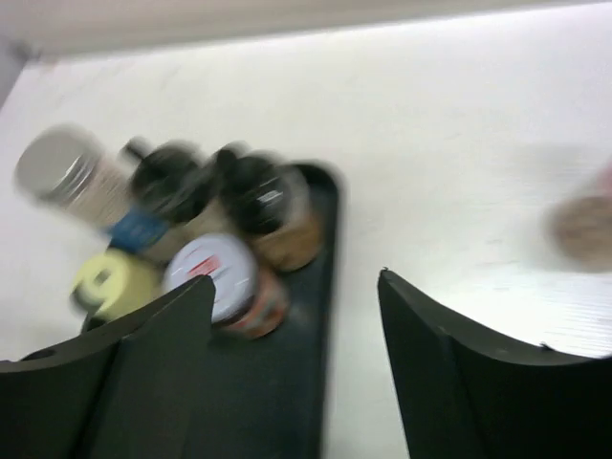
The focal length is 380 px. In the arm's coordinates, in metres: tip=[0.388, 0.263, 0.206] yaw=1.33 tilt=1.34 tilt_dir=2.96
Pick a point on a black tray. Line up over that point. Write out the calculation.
Black tray: at (260, 404)
Spot straight below the gripper: (360, 352)
Gap right in the image ≈ -0.086 m
Gap up in the image ≈ -0.037 m
Image right, in the arm's axes = (cos(yaw), sin(yaw)) = (cos(1.33), sin(1.33)) = (0.238, 0.971)
Image up, in the arm's axes = (-sin(yaw), cos(yaw)) = (-0.971, 0.238)
Move = gap right × image right + gap up × image up = -0.086 × (0.238, 0.971) + (-0.037) × (-0.971, 0.238) = (0.015, -0.092) m
Goal = tip + move = (0.388, 0.263) + (0.015, -0.092) = (0.403, 0.171) m
Length of the move = √(0.015² + (-0.092)²) = 0.093 m
Already lined up (within 0.02 m)? 0.093 ≥ 0.02, so no
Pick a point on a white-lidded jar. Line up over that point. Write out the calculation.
White-lidded jar: at (251, 301)
Spot straight below the gripper: (360, 352)
Gap right in the image ≈ -0.065 m
Gap up in the image ≈ 0.027 m
Image right, in the arm's axes = (cos(yaw), sin(yaw)) = (cos(1.33), sin(1.33)) = (0.238, 0.971)
Image up, in the arm's axes = (-sin(yaw), cos(yaw)) = (-0.971, 0.238)
Move = gap right × image right + gap up × image up = -0.065 × (0.238, 0.971) + 0.027 × (-0.971, 0.238) = (-0.042, -0.057) m
Goal = tip + move = (0.388, 0.263) + (-0.042, -0.057) = (0.346, 0.206) m
Length of the move = √((-0.042)² + (-0.057)²) = 0.071 m
Already lined up (within 0.02 m)? 0.071 ≥ 0.02, so no
